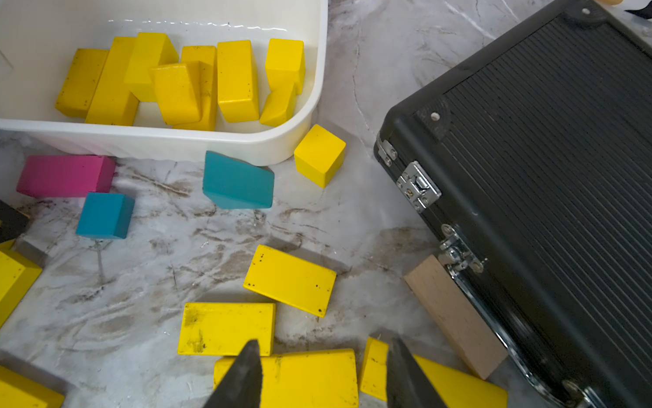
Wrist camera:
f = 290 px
Operator: depth of the surface at x=155, y=59
Round it.
Robot: 24 centimetres.
Operator: What is the Euclidean distance between the surface at x=46, y=294 and the yellow bar at x=311, y=381? Round it.
Robot: Approximately 20 centimetres.
Operator: Where in the image do you see a teal block, and how far from the camera (in centimetres)?
Robot: x=238, y=179, 22 centimetres
Operator: Find the pink block and give the pixel.
Robot: x=66, y=175
Operator: how far away is the tan block from the camera in this shot
Round it.
Robot: It's about 21 centimetres away.
